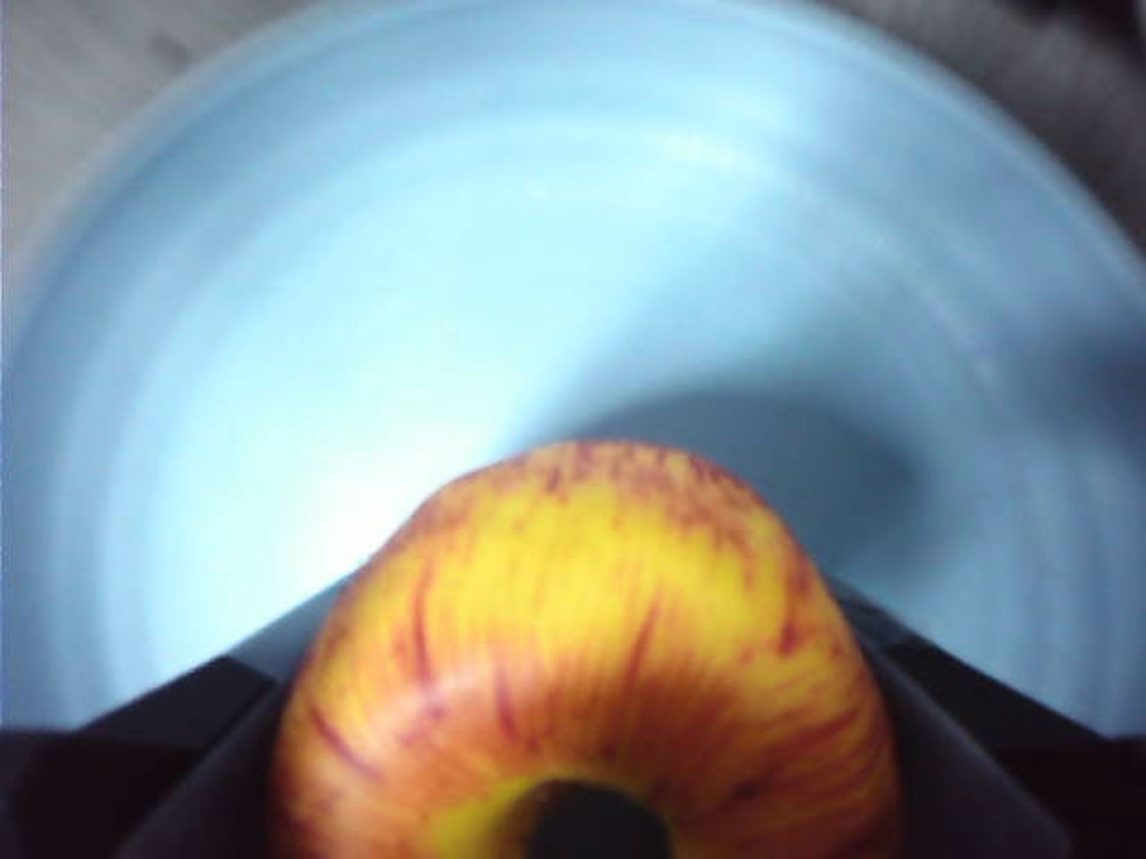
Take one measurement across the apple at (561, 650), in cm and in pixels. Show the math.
True size ~ 5.5 cm
Endpoints: (312, 650), (858, 650)
Apparent size = 858 - 312 = 546 px
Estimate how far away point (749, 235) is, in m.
0.13
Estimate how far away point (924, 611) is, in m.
0.13
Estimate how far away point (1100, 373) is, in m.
0.12
